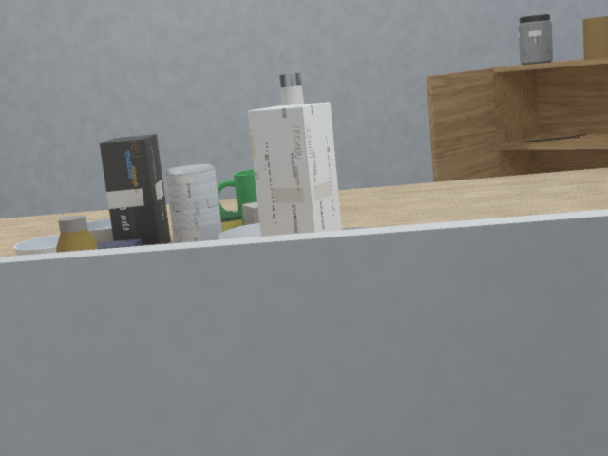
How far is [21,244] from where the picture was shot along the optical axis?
44.11 inches

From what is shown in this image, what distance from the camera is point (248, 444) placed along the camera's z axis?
54.9 cm

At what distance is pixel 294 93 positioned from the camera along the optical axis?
42.67 inches

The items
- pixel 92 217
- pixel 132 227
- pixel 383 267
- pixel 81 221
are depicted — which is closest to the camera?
pixel 383 267

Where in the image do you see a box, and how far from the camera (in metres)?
(135, 189), 1.100 metres

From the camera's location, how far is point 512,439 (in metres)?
0.531

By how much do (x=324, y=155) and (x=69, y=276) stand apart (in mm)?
416

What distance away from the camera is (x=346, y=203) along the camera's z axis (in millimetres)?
1402

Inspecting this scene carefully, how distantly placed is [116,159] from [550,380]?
2.405 feet

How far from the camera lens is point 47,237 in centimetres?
115.3

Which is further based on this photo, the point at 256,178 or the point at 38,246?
the point at 38,246

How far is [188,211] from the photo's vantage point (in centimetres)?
104.5

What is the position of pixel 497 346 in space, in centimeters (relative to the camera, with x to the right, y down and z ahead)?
(12.6, 7.7, 51.9)

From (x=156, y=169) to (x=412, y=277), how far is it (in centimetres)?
70.5

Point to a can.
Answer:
[194, 203]

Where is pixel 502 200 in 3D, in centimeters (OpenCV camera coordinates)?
(31.7, -4.3, 127.9)

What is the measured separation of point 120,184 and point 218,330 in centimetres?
61.0

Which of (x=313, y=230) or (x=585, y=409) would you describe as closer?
(x=585, y=409)

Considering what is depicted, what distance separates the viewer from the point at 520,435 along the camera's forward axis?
53.0 centimetres
